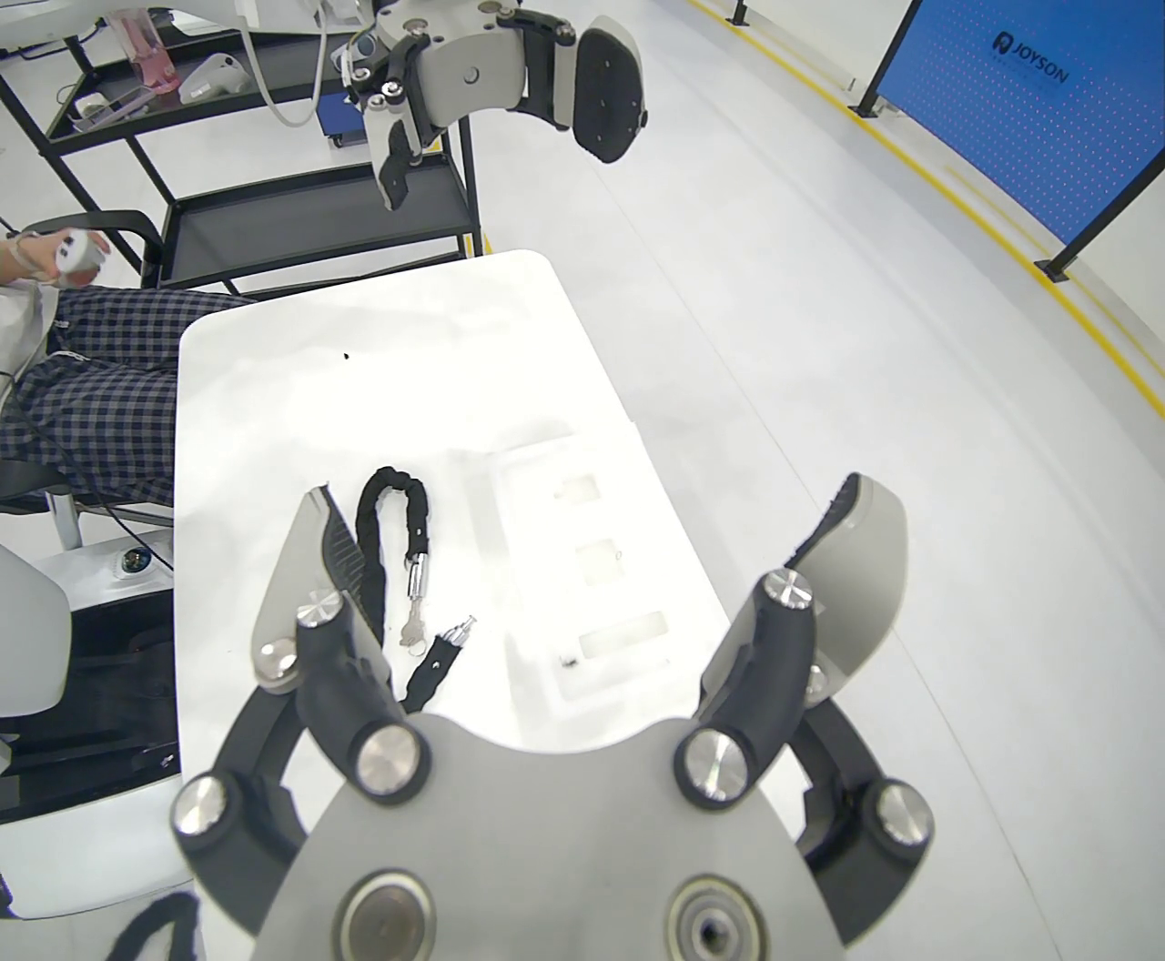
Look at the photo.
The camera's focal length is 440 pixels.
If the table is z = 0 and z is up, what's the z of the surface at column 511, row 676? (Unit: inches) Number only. 0.0
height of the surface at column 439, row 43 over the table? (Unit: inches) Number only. 17.0
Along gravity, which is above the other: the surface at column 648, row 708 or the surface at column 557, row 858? surface at column 557, row 858
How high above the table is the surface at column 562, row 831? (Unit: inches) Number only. 18.1
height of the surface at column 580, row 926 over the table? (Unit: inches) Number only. 18.3
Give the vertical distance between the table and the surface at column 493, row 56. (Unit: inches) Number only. 16.7
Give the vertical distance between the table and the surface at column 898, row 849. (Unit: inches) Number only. 17.9
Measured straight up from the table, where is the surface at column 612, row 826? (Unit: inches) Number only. 18.1
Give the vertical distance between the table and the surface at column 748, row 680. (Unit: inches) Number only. 17.7
